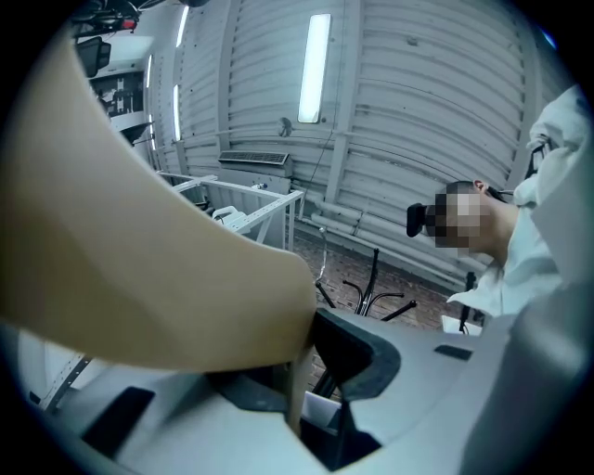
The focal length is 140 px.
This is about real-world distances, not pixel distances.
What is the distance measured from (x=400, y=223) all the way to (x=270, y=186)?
1.657 meters

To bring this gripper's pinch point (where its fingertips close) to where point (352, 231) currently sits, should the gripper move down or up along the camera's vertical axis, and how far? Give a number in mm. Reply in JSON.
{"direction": "up", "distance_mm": 133}

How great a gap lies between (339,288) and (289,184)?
1.248 m

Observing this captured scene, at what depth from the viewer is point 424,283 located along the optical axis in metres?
1.187

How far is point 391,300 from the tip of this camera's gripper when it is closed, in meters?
1.323

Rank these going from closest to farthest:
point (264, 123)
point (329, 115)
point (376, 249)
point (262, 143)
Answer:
point (376, 249), point (329, 115), point (264, 123), point (262, 143)

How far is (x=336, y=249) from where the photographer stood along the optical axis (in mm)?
1542

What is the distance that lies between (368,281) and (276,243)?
2.976 ft

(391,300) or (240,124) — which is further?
(240,124)

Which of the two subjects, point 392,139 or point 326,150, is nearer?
point 392,139

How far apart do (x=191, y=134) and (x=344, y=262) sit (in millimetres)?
4076

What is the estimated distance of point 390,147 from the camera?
1.129 meters

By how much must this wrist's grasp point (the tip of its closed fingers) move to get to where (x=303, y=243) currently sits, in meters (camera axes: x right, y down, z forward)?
(0.051, -0.003, 1.466)

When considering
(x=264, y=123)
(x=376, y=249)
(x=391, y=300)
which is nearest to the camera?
(x=376, y=249)

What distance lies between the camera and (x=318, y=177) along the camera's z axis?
1.700 m

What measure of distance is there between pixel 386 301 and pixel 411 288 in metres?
0.390

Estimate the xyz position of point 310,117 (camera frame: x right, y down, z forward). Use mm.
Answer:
(104, -1091, 1017)

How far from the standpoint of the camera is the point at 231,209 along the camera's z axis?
0.843m

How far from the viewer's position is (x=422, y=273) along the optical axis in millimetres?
1257

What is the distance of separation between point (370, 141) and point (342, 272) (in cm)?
138.5

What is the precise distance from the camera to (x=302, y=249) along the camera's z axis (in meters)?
1.502

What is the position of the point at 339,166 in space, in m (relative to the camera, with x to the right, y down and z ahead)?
(0.420, -0.757, 1.331)

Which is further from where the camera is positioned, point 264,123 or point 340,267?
point 264,123

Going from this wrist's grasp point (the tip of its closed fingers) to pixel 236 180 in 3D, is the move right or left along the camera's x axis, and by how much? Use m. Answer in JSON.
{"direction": "left", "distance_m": 0.946}

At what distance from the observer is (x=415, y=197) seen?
48.96 inches

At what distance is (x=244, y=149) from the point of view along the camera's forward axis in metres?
1.987

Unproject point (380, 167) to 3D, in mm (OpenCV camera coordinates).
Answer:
(888, -777, 1292)
